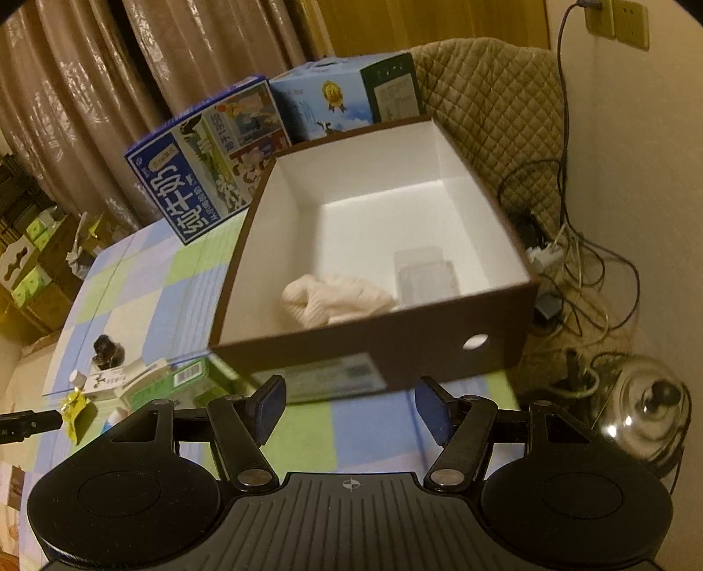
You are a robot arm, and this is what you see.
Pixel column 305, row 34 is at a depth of 1.015 meters.
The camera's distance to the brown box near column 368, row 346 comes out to 0.237 meters.
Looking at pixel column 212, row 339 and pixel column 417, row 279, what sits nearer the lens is pixel column 212, row 339.
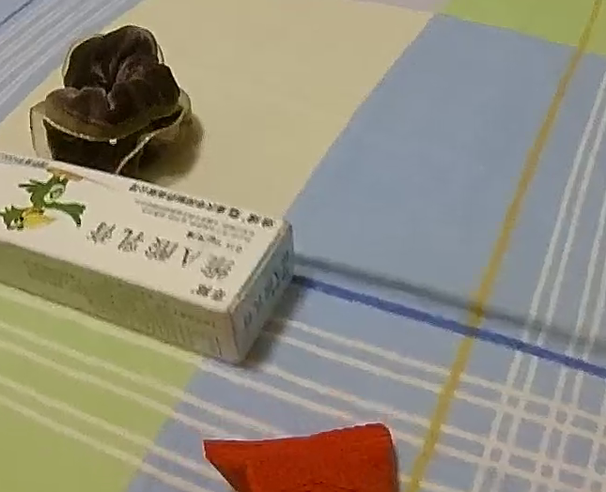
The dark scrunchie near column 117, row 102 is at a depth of 0.236 meters.
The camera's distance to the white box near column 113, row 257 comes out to 0.201 meters.
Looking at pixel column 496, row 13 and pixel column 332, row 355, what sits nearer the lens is pixel column 332, row 355.
